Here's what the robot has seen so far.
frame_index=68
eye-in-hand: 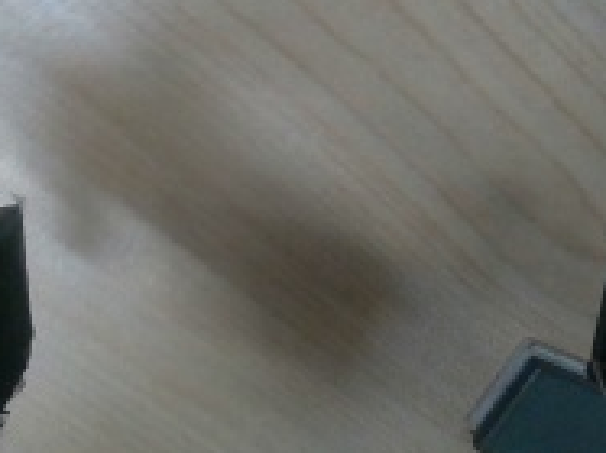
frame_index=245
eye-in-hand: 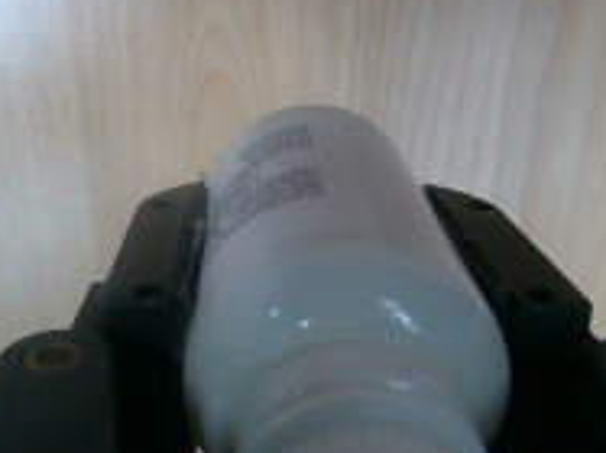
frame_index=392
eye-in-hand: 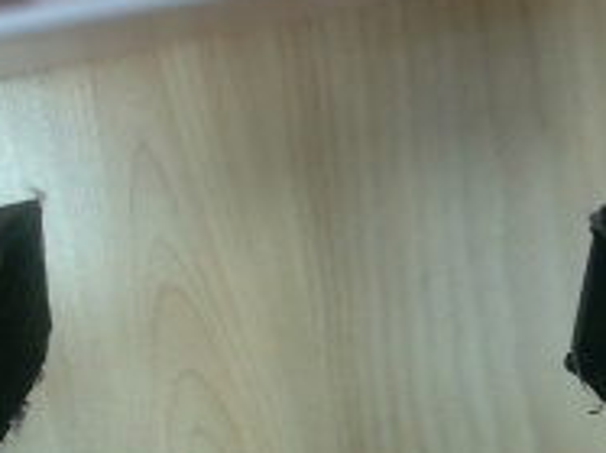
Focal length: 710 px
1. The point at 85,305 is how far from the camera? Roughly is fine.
219 mm
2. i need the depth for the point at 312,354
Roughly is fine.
234 mm
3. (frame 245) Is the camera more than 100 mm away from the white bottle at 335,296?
nope
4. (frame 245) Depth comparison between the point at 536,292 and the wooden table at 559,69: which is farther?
the wooden table at 559,69
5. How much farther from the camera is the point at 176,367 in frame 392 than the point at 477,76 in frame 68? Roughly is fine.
121 mm
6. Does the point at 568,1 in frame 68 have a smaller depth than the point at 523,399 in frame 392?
yep
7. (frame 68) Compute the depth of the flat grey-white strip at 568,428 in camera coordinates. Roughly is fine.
128 mm
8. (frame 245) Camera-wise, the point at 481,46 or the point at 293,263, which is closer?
the point at 293,263
